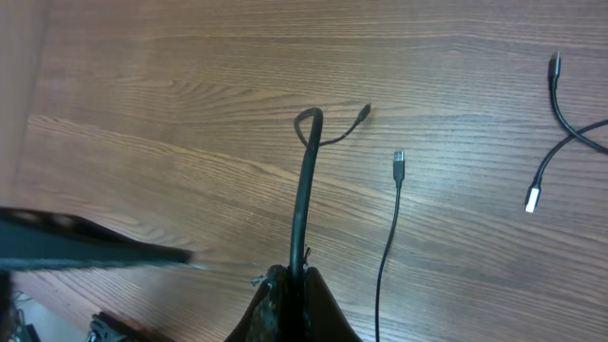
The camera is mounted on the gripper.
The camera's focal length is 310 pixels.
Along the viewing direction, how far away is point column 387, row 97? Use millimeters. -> 438 mm.
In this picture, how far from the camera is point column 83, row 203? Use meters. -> 0.674 m.
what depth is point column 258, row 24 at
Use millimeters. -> 531 mm.
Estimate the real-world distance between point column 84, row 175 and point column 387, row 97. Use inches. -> 26.1 in.
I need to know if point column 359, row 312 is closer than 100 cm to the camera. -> Yep.
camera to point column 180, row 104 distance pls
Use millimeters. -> 586 mm.
